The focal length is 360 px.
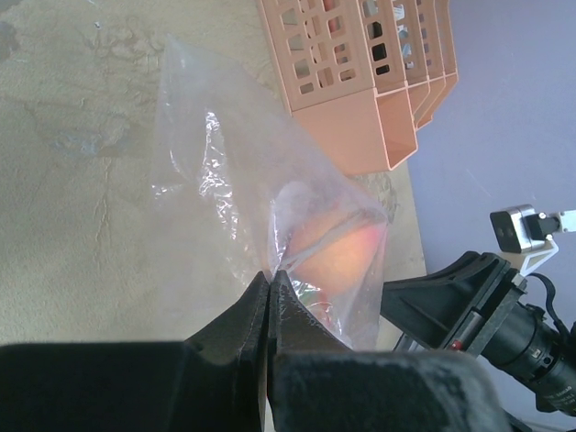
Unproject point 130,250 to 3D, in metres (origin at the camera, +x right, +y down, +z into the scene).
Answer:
(-0.093, 0.021, 0.210)

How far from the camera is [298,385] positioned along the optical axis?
31 mm

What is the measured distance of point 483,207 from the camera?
58.7cm

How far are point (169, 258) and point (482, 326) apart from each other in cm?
23.9

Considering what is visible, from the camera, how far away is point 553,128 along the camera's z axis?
0.498 meters

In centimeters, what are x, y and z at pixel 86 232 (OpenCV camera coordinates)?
(-10.8, 0.9, 19.1)

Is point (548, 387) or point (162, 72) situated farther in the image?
point (548, 387)

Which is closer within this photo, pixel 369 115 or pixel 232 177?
pixel 232 177

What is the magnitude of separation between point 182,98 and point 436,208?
1.731ft

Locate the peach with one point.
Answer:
(337, 256)

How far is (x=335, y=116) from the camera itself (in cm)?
30.9

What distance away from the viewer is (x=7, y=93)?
6.61 inches

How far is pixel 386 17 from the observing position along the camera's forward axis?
331 mm

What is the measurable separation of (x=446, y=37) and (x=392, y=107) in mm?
249

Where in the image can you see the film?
(270, 274)

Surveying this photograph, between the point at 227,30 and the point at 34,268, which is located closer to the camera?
the point at 34,268

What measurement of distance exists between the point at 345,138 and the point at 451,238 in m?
0.421

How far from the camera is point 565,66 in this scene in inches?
18.42

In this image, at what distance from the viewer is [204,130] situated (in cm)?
22.8
